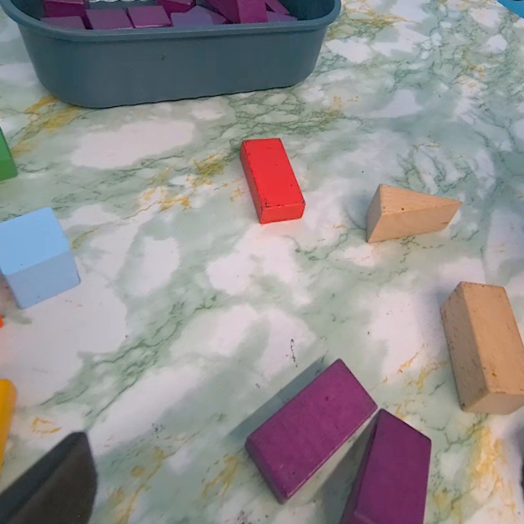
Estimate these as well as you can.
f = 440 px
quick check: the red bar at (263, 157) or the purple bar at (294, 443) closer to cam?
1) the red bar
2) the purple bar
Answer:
2
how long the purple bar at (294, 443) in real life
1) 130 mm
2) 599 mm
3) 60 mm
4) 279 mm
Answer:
3
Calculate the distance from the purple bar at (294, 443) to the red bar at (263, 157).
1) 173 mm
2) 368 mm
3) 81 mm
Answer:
1
